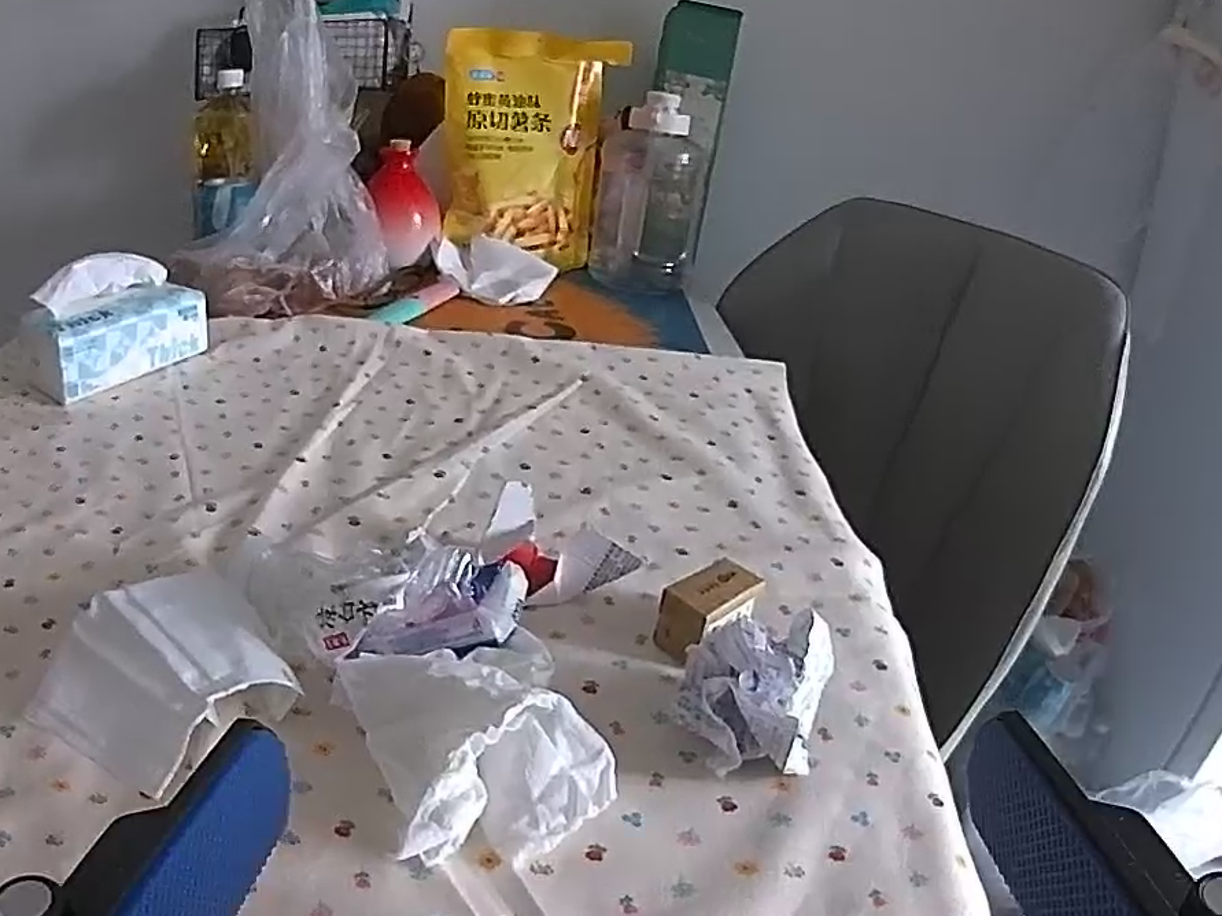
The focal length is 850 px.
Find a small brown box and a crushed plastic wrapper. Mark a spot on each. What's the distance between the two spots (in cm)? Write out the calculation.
Small brown box: pixel (711, 595), depth ~ 37.2 cm
Crushed plastic wrapper: pixel (749, 695), depth ~ 29.1 cm
Offset in the image plane ~ 2.7 cm
Depth offset = 37.2 - 29.1 = 8.1 cm
Total distance = sqrt(offset in the image plane**2 + depth offset**2) = sqrt(2.7**2 + 8.1**2) = 8.5 cm
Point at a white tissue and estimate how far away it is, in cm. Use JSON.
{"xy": [93, 274], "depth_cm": 54.4}
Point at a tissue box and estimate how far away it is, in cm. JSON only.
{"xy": [140, 329], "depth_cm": 55.6}
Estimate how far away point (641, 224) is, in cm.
92.7
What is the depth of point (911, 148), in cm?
108.5
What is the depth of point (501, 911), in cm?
24.9
